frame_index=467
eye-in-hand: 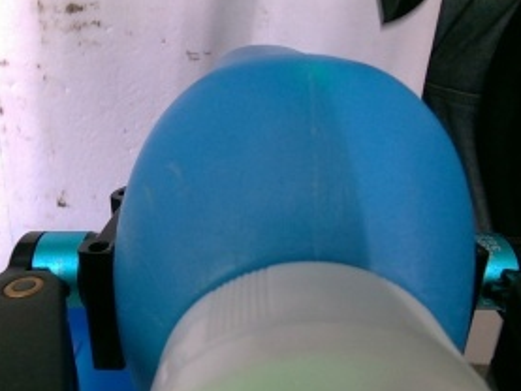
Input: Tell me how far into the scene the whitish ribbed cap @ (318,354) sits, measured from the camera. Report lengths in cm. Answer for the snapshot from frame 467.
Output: 5.3 centimeters.
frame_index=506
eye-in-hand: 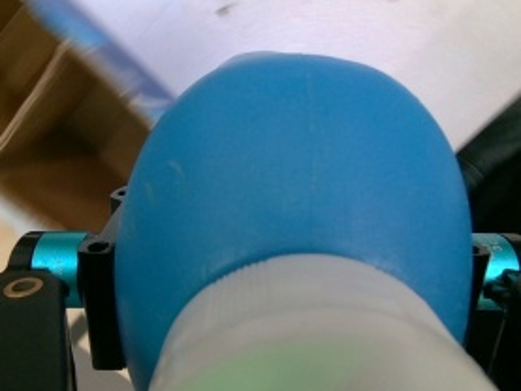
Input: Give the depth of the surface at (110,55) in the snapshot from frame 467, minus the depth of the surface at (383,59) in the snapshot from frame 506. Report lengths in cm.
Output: -12.6 centimeters.
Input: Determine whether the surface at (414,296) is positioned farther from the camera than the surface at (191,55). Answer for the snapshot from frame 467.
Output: No.
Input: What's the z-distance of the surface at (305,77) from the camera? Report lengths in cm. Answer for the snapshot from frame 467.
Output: 8.4 centimeters.
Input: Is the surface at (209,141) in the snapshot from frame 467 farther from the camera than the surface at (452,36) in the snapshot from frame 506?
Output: No.
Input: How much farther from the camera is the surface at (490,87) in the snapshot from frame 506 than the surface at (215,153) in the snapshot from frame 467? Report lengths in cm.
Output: 33.1 centimeters.
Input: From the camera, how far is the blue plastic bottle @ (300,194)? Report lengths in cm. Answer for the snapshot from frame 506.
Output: 7.9 centimeters.
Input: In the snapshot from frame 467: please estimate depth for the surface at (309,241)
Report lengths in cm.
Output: 7.5 centimeters.
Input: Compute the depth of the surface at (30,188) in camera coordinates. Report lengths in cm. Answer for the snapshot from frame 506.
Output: 25.7 centimeters.
